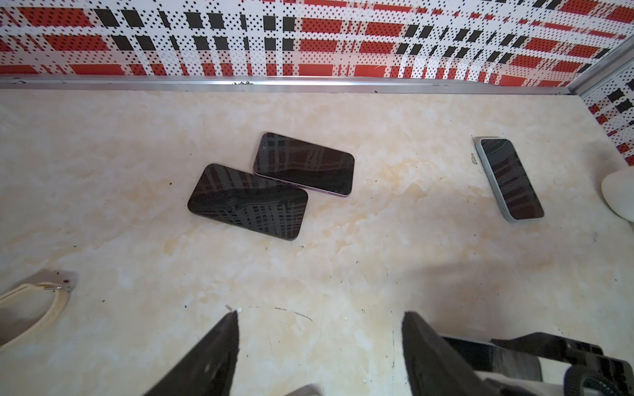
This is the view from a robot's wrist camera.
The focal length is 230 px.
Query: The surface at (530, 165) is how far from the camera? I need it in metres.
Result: roughly 0.418 m
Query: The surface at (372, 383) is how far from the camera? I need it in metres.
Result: roughly 0.256 m
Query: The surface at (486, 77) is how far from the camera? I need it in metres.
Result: roughly 0.516 m
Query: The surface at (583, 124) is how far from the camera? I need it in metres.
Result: roughly 0.490 m
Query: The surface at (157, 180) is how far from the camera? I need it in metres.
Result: roughly 0.308 m
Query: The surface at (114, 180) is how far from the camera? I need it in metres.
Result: roughly 0.300 m
